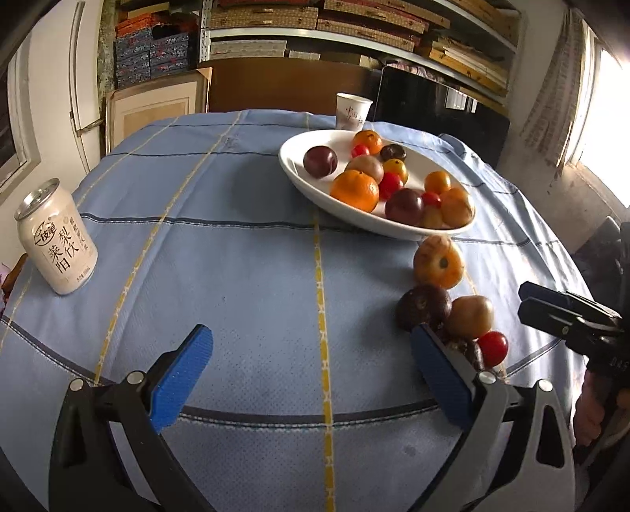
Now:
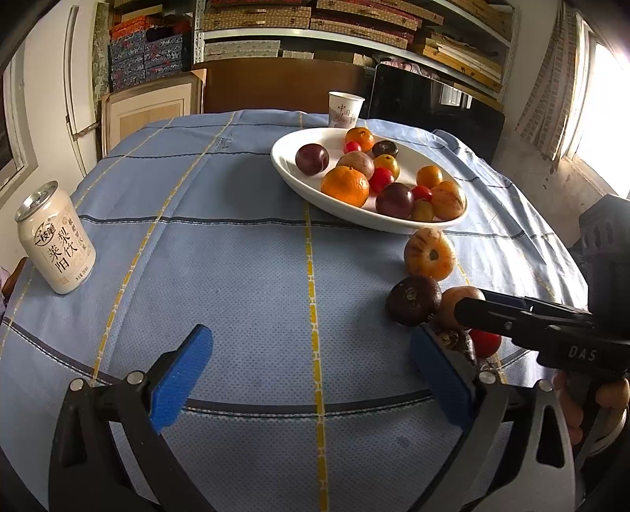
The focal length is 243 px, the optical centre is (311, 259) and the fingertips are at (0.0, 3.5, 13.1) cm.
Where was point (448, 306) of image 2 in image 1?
[457, 315]
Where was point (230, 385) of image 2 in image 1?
[237, 395]
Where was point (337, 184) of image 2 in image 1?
[346, 188]
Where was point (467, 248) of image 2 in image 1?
[474, 255]
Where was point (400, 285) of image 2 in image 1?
[410, 294]
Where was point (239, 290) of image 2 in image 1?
[246, 296]
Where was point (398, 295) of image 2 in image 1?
[407, 304]
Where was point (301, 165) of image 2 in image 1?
[309, 167]
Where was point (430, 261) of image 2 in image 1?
[439, 269]
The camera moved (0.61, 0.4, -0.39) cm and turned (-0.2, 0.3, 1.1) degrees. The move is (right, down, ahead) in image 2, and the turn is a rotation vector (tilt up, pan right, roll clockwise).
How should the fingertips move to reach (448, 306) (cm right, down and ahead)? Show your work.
In image 1: (457, 315)
Lens distortion: too large to triangulate
Estimated depth ≈ 14.7 cm
Right of the camera ≈ 9.5 cm
Down from the camera ≈ 3.2 cm
Offset = (right, down, depth) - fingertips = (9.5, 3.2, 14.7) - (0.0, 3.5, 13.1) = (9.5, -0.3, 1.6) cm
Would the fingertips close on that exact spot? no
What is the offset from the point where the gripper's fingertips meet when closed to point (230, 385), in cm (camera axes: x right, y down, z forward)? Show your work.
In image 1: (237, 395)
Lens distortion: too large to triangulate
Estimated depth ≈ 12.6 cm
Right of the camera ≈ -4.9 cm
Down from the camera ≈ 7.6 cm
Offset = (right, down, depth) - fingertips = (-4.9, 7.6, 12.6) - (0.0, 3.5, 13.1) = (-4.9, 4.1, -0.5) cm
Would the fingertips close on that exact spot? no
